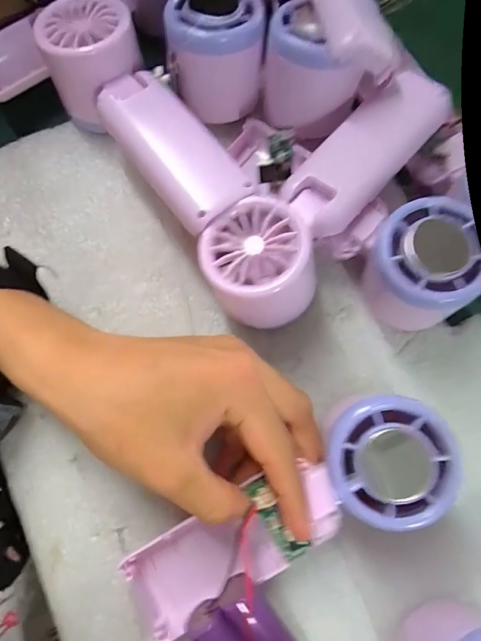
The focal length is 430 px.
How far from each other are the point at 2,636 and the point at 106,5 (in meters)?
0.323

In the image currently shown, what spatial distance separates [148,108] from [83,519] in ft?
0.730

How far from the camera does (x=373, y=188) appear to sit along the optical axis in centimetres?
22.9

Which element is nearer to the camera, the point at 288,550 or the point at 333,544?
the point at 288,550

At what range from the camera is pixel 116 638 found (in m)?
0.211

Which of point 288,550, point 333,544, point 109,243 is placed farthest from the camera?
point 109,243

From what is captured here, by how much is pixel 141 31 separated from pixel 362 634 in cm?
39.3

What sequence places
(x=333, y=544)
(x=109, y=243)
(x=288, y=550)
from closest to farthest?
(x=288, y=550) < (x=333, y=544) < (x=109, y=243)

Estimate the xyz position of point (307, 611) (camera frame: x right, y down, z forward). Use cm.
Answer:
(3.4, 14.9, 21.9)

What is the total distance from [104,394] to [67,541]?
9.9 cm

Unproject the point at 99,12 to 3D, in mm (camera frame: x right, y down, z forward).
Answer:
(-80, -174, 243)

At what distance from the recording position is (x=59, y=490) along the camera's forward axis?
228mm

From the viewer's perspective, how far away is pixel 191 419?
178mm

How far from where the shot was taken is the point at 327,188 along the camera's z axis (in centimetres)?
22.7

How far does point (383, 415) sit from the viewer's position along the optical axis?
0.188m

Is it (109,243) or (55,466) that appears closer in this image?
(55,466)

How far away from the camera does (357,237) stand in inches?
9.21

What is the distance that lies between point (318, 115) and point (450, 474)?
203 mm

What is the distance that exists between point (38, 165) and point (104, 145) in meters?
0.043

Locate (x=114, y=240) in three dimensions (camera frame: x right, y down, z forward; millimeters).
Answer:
(-78, -50, 266)

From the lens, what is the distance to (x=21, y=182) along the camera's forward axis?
27.0 cm

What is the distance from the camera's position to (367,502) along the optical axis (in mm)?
185
